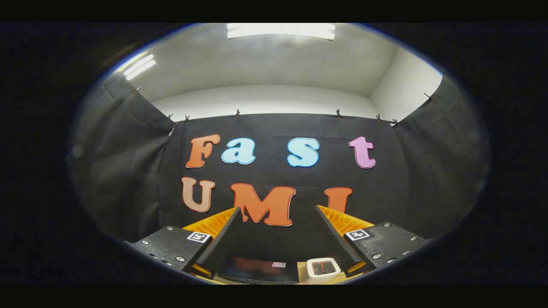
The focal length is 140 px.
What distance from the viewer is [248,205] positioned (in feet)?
2.592

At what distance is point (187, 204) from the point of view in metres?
0.824

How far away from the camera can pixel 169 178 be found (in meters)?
0.906

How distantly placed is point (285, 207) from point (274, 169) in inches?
10.83

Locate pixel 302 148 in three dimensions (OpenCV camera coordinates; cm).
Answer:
(16.0, -8.4, 92.3)

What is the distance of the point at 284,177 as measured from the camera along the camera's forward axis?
853 mm

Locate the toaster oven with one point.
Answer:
[257, 267]

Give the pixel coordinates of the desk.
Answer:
[302,270]

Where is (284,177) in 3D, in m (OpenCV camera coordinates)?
(0.040, 0.124, 0.854)

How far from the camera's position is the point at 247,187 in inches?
32.96

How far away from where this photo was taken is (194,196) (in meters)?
0.844

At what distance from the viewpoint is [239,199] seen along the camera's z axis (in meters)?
0.810

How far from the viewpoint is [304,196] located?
796mm

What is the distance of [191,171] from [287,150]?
740mm
